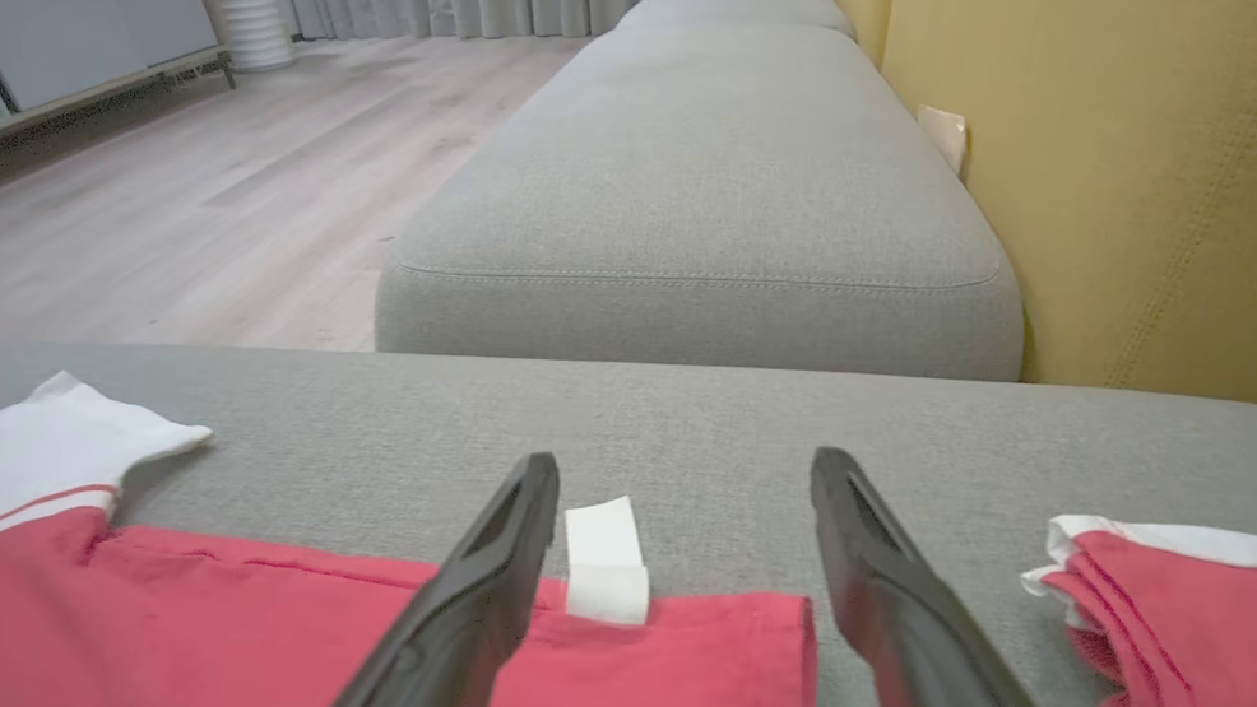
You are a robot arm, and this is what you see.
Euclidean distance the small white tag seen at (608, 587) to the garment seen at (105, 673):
15.6 cm
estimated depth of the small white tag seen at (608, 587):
20.9 cm
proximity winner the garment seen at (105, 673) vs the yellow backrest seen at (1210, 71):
the garment
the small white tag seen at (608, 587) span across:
2.5 cm
